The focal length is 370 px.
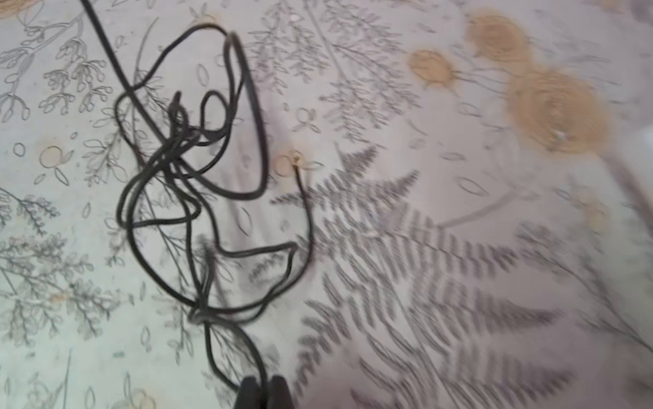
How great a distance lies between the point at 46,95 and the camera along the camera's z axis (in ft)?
0.458

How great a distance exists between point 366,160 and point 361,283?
0.047 meters

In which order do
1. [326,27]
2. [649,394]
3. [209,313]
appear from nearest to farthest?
[209,313] → [649,394] → [326,27]

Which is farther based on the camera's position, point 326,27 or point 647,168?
point 326,27

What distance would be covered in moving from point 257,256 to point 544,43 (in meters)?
0.168

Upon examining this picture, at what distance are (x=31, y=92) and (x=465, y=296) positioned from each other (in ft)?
0.629

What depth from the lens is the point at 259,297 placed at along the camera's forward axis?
131mm

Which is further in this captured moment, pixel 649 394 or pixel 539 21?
pixel 539 21

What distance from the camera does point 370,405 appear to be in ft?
0.417

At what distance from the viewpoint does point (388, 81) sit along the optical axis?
6.77 inches

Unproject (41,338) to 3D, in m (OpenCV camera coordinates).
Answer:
(-0.096, 0.043, 0.112)

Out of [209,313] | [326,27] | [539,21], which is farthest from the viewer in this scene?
[539,21]

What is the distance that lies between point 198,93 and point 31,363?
0.112 meters

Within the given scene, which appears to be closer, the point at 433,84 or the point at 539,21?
the point at 433,84

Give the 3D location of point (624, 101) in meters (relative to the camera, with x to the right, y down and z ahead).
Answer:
(0.131, -0.044, 0.190)

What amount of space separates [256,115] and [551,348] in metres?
0.135

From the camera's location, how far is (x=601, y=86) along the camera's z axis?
0.625ft

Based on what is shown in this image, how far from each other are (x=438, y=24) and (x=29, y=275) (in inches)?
8.02

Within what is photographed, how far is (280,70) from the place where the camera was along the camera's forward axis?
16.4 cm

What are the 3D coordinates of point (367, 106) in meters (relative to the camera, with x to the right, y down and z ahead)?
(0.017, -0.040, 0.165)

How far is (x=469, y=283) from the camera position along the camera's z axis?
0.147 m

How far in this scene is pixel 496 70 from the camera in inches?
7.24

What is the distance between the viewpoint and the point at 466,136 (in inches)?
6.65
